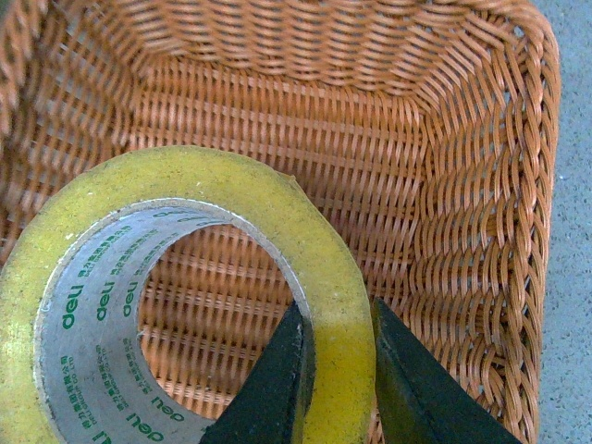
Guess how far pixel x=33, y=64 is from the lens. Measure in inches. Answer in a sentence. The distance from the camera to pixel x=33, y=64 is 6.1 inches.
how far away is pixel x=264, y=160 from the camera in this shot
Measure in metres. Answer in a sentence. Seen from the camera, pixel x=264, y=160 lies at a depth of 0.202 metres.
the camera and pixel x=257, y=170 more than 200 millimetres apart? no
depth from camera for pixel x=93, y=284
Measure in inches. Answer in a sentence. Pixel x=93, y=284 sits 4.3 inches from the camera.
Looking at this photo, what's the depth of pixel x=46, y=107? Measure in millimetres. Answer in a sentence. The camera is separated from pixel x=46, y=107 by 162 millimetres.
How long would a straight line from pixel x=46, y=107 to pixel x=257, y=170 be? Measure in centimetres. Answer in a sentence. Pixel x=257, y=170 lies at a distance from pixel x=46, y=107 of about 12.7 centimetres.
